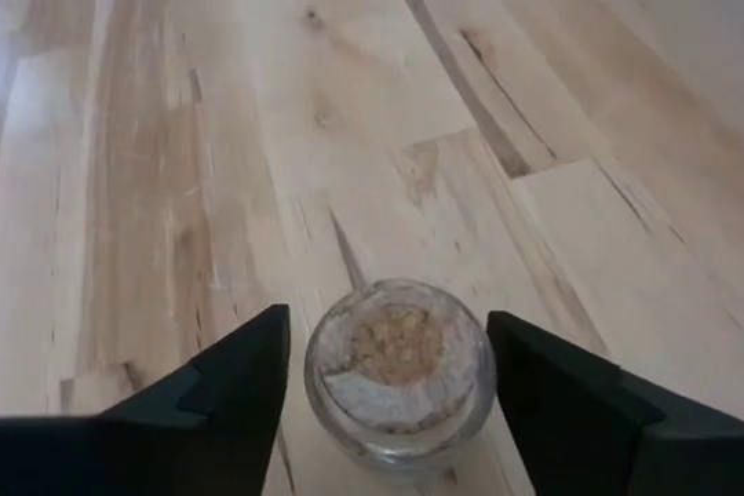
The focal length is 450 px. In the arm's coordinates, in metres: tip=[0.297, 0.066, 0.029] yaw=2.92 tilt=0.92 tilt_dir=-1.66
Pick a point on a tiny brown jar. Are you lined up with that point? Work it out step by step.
Tiny brown jar: pixel (396, 361)
Where the gripper would land, going straight down: (393, 327)
Gap right in the image ≈ 0.001 m
Gap up in the image ≈ -0.013 m
Image right, in the arm's axes = (cos(yaw), sin(yaw)) = (cos(2.92), sin(2.92)) = (-0.976, 0.220)
Image up, in the arm's axes = (-sin(yaw), cos(yaw)) = (-0.220, -0.976)
Move = gap right × image right + gap up × image up = 0.001 × (-0.976, 0.220) + (-0.013) × (-0.220, -0.976) = (0.002, 0.013) m
New position = tip + move = (0.297, 0.066) + (0.002, 0.013) = (0.299, 0.079) m
Distance to move = √(0.002² + 0.013²) = 0.013 m
Lined up (within 0.02 m)? 0.013 < 0.02, so yes
